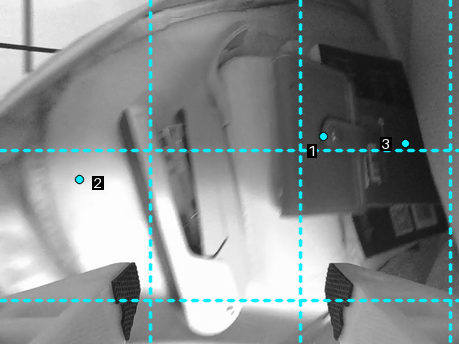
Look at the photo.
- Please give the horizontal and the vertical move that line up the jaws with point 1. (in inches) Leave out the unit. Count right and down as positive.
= 2.4, -0.4
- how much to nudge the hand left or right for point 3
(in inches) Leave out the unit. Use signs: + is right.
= 6.1
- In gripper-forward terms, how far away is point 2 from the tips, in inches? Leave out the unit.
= 4.3
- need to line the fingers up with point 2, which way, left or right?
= left
